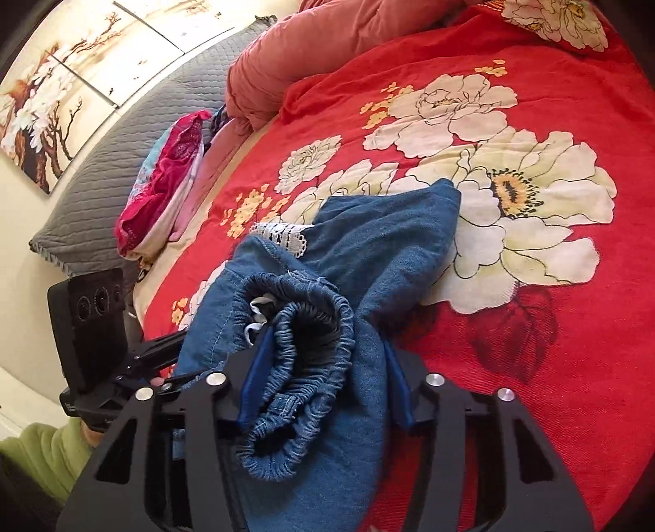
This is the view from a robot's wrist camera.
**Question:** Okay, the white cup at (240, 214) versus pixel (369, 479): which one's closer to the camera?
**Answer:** not in frame

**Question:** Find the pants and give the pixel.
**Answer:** (369, 254)

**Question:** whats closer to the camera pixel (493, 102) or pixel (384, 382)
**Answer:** pixel (384, 382)

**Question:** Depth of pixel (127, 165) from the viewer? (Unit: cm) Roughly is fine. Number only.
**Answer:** 80

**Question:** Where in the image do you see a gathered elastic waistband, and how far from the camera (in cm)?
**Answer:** (303, 327), 12 centimetres

